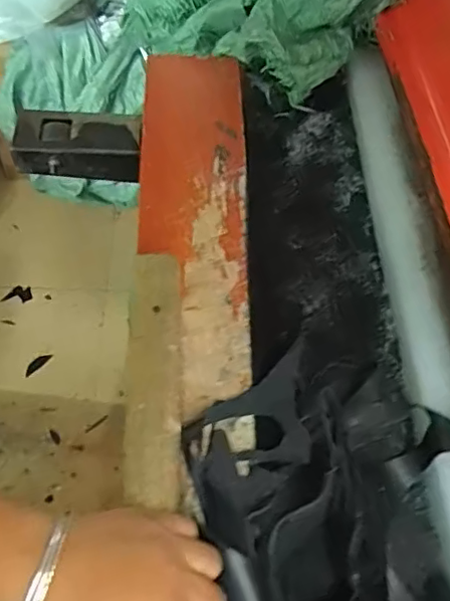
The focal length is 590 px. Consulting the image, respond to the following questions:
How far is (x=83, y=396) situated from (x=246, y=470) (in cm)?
110.3

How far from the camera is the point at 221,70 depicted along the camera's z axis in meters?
0.665

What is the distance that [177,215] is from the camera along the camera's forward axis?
0.568 m

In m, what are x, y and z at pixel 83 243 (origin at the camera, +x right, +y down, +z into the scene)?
(-0.402, -0.163, 1.643)

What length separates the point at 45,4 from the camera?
1.075 metres

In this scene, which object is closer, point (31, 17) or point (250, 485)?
point (250, 485)

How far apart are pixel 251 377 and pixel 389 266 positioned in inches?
7.30

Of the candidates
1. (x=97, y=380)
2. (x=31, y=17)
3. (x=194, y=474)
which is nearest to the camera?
(x=194, y=474)

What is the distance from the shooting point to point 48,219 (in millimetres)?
1643

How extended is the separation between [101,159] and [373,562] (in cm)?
45.9

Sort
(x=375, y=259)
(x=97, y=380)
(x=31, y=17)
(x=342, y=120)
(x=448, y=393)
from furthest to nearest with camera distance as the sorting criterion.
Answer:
(x=97, y=380) → (x=31, y=17) → (x=342, y=120) → (x=375, y=259) → (x=448, y=393)

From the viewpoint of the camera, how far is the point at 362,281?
1.899 ft

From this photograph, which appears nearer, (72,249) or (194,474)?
(194,474)

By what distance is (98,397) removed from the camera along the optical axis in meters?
1.508

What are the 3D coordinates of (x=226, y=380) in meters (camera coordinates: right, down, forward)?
(0.000, 0.063, 0.502)

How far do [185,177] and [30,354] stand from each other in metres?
1.062

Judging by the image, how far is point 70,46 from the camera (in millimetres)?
1225

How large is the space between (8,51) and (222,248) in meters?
0.970

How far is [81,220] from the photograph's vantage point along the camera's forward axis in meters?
1.683

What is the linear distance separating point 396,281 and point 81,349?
1.123m

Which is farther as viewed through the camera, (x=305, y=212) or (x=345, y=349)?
(x=305, y=212)

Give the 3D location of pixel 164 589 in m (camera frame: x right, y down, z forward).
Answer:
(-0.035, 0.157, 0.355)

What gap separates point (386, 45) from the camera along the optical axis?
2.056ft
